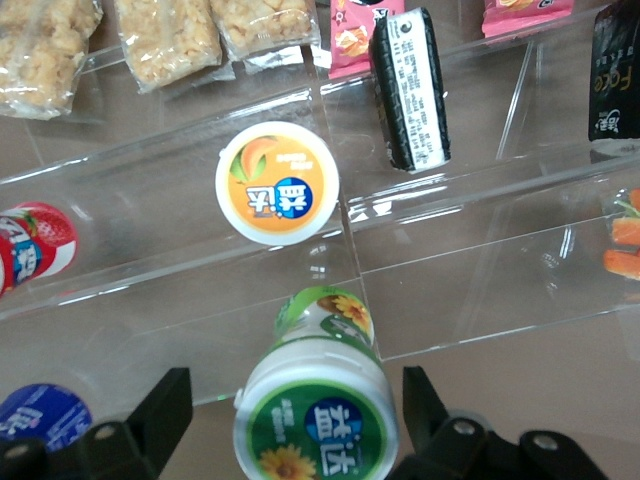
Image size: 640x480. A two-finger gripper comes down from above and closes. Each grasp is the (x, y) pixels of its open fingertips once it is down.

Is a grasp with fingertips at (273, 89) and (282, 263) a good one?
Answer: Yes

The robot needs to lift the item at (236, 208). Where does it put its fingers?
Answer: [[250, 110], [318, 246]]

